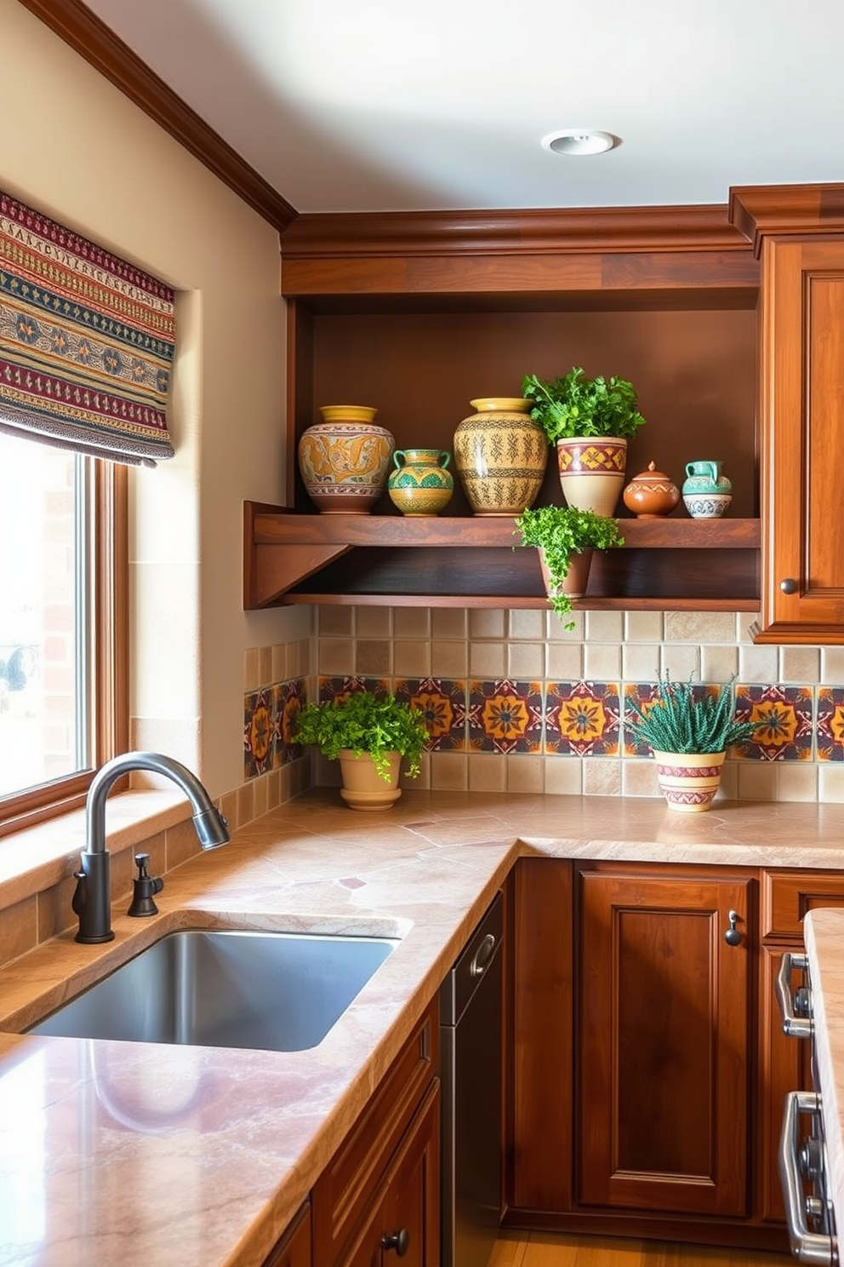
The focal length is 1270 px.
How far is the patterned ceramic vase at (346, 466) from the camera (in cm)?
298.6
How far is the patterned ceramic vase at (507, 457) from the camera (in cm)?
294.1
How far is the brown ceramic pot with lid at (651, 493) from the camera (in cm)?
292.0
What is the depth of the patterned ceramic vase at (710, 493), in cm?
290.0
